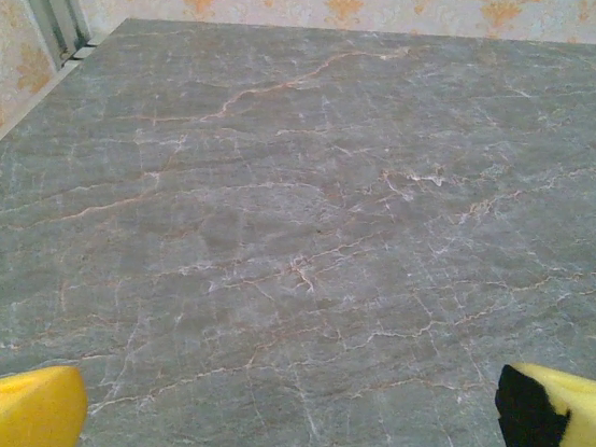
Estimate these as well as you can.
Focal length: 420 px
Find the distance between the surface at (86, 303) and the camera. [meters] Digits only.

0.197

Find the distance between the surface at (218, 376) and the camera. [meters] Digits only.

0.174

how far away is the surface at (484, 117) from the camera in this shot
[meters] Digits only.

0.311

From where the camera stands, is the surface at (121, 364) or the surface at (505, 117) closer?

surface at (121, 364)

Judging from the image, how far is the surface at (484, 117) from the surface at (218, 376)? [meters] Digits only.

0.258

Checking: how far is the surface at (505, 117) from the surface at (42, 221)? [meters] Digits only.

0.315

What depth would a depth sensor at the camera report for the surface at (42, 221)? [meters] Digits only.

0.234

